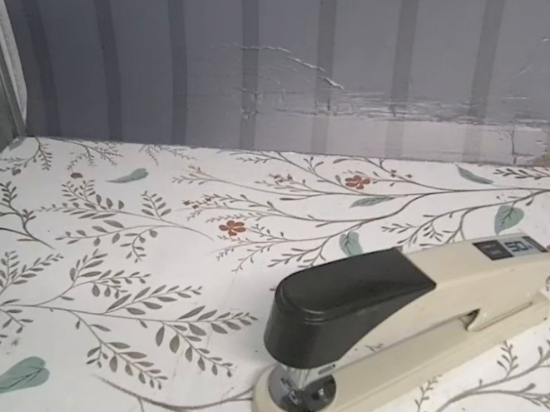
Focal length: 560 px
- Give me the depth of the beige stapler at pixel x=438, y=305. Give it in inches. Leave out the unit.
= 9.0
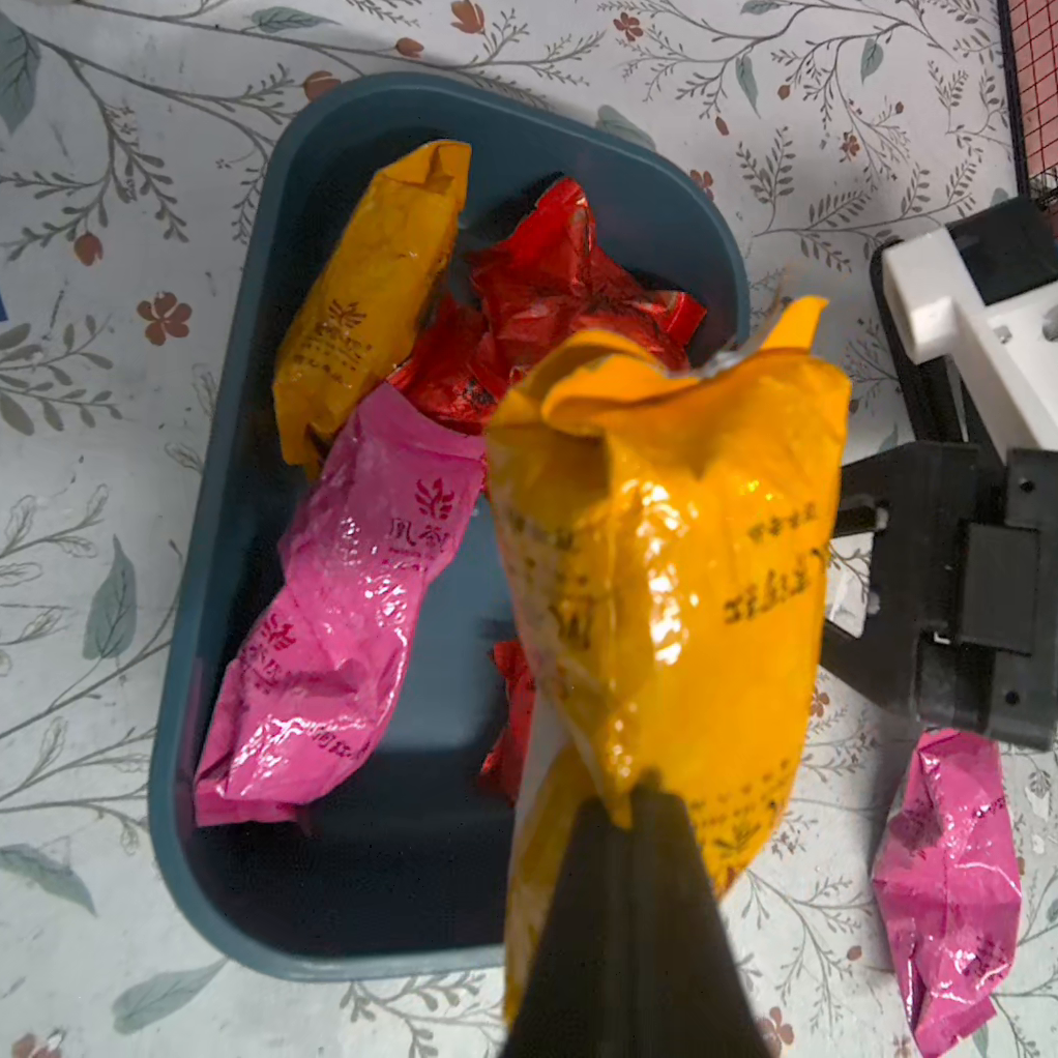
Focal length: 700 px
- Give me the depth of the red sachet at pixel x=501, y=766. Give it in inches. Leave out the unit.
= 9.6
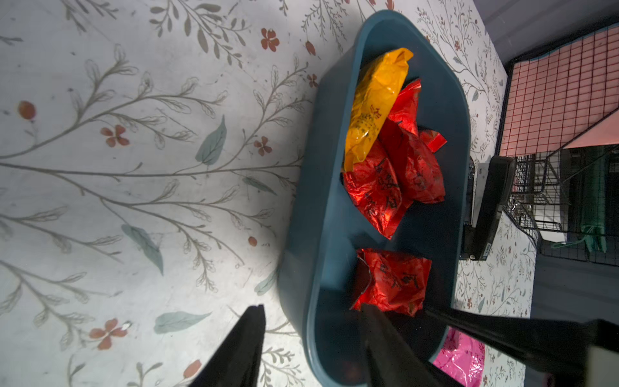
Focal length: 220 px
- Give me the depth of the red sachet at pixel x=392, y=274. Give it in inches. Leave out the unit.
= 7.7
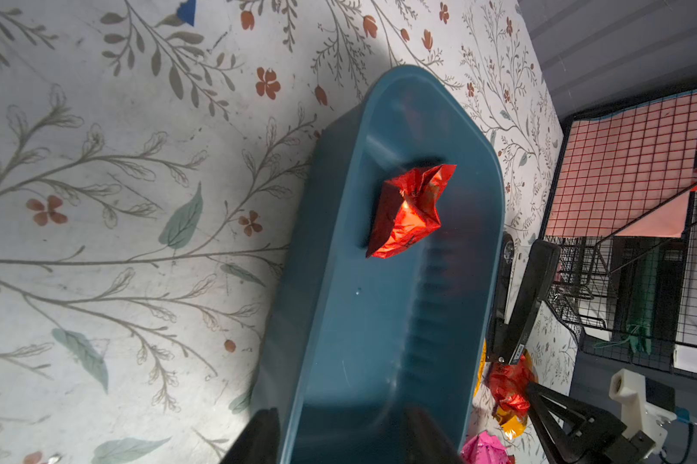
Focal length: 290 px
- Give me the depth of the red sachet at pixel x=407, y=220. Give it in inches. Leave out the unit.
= 8.1
